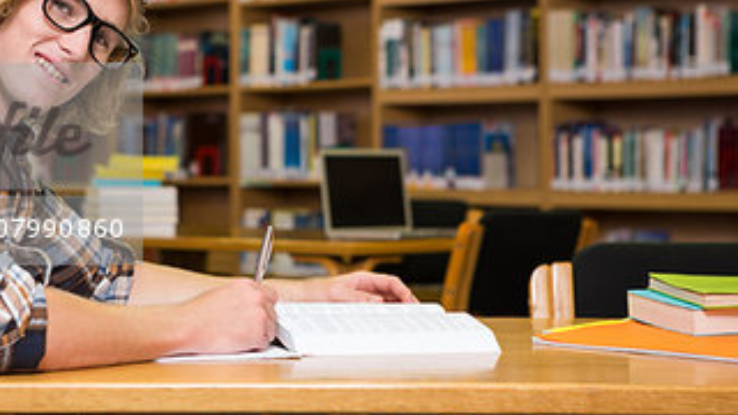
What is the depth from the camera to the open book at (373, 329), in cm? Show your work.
Edge pixels: (276, 330), (491, 330)
True size across the view: about 24.1 cm
Apparent size = 491 - 276 = 215 px
Focal length: about 1350 px
Depth = focal length * true size / apparent size = 1350 * 24.1 / 215 = 151.3 cm
